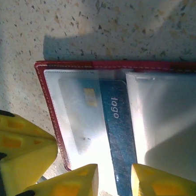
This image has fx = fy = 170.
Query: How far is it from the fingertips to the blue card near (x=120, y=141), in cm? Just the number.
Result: 2
